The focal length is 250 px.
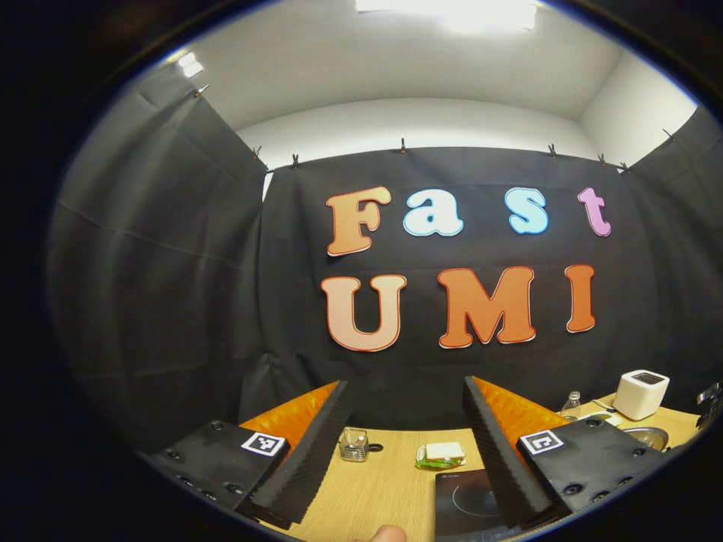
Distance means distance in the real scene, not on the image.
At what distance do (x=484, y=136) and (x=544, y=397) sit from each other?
219.2 centimetres

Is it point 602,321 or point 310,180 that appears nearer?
point 602,321

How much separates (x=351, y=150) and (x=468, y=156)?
60.2cm

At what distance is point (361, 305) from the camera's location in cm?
88.2

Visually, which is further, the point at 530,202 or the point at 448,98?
the point at 448,98

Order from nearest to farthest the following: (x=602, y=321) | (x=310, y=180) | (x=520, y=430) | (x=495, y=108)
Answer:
(x=520, y=430) < (x=602, y=321) < (x=310, y=180) < (x=495, y=108)

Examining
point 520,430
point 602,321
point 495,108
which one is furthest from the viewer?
point 495,108

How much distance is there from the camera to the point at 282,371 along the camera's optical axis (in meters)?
0.92

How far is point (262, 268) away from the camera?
1.03m

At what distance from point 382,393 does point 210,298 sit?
72.4 centimetres

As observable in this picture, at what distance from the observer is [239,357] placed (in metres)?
0.80

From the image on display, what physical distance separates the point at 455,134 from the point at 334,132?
113.4 centimetres

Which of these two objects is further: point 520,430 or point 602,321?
point 602,321

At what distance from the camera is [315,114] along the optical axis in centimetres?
213.7

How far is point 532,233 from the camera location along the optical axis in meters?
0.75

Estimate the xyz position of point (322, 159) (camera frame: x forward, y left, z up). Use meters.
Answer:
(1.132, 0.224, 0.655)

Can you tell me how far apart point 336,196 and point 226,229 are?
0.51 m

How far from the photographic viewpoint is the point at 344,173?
1063mm

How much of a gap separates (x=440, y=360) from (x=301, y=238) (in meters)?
0.80

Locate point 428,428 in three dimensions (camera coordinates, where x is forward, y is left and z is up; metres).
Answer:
(0.711, -0.225, -0.690)

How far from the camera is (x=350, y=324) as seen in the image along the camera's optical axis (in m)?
0.88

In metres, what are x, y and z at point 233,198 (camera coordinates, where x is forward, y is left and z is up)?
(0.886, 0.558, 0.346)

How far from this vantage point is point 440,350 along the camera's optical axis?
0.77 meters
